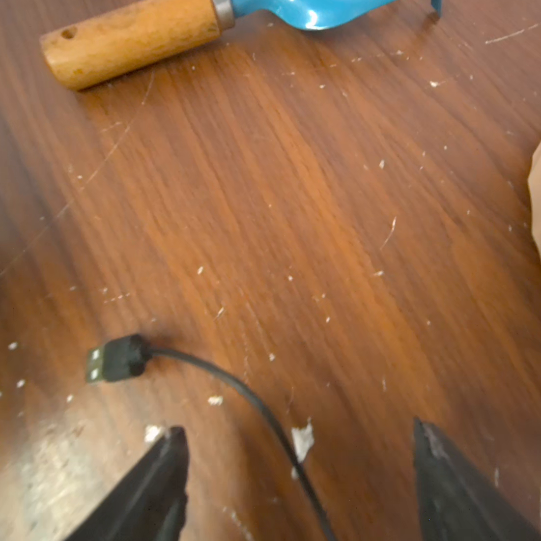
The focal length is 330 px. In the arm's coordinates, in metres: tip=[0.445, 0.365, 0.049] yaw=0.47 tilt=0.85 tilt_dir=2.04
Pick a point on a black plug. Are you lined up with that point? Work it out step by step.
Black plug: pixel (119, 360)
Where the gripper would land if lowered straight down: (291, 439)
Error right in the picture ≈ -0.062 m
Error up in the picture ≈ 0.024 m
Picture right, in the arm's axes = (cos(yaw), sin(yaw)) = (cos(0.47), sin(0.47)) = (0.892, 0.453)
Picture up, in the arm's axes = (-sin(yaw), cos(yaw)) = (-0.453, 0.892)
Move = error right × picture right + error up × picture up = -0.062 × (0.892, 0.453) + 0.024 × (-0.453, 0.892) = (-0.066, -0.007) m
Goal = tip + move = (0.445, 0.365) + (-0.066, -0.007) = (0.379, 0.358) m
Length of the move = √((-0.066)² + (-0.007)²) = 0.066 m
Lined up (within 0.02 m)? 0.066 ≥ 0.02, so no
